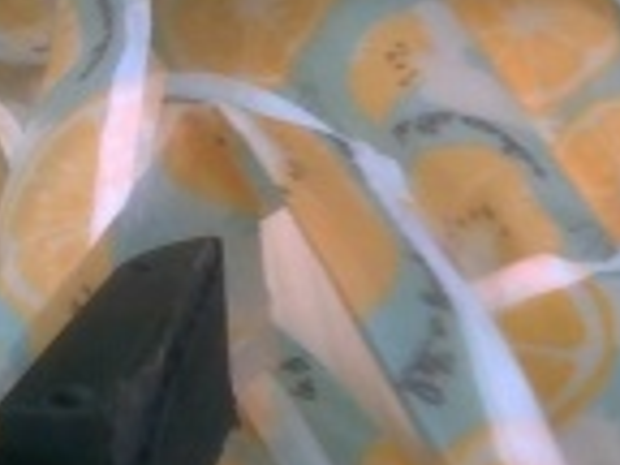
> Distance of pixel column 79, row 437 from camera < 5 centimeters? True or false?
False.
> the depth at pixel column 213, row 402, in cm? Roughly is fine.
10
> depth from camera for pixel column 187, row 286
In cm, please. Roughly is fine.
9
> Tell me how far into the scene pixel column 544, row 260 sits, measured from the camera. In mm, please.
181
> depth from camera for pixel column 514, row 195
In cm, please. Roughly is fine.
19
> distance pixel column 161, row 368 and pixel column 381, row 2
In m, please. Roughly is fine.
0.14
